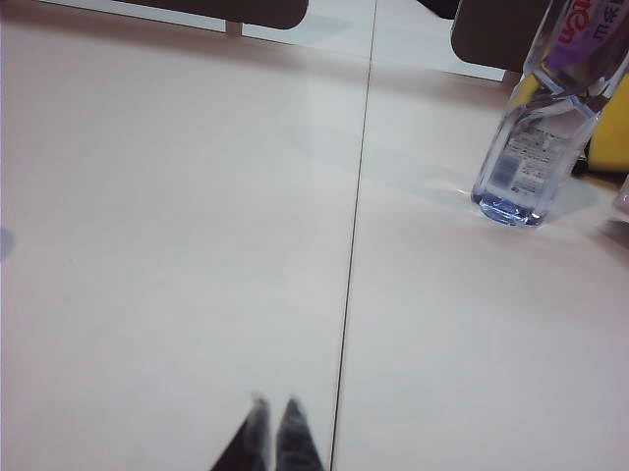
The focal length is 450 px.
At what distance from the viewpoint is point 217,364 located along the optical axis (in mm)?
226

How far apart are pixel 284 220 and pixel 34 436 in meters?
0.19

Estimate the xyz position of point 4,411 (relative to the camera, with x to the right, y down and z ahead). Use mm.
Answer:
(-137, 77, 193)

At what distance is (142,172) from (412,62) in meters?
0.47

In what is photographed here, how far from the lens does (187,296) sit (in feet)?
0.84

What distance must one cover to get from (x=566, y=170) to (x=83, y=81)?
1.491 feet

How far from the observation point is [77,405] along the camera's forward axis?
0.20m

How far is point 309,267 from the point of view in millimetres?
291

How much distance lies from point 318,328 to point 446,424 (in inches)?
3.20

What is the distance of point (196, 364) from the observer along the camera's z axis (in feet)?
0.73

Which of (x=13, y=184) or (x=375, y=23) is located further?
(x=375, y=23)

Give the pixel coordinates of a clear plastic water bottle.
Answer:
[542,118]

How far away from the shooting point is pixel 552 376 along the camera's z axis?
250 millimetres

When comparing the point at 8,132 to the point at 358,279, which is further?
the point at 8,132

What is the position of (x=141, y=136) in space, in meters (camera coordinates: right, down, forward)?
(-0.155, -0.085, 0.390)

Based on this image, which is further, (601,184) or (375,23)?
(375,23)

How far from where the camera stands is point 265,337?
0.24 metres

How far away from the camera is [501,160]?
1.158 feet
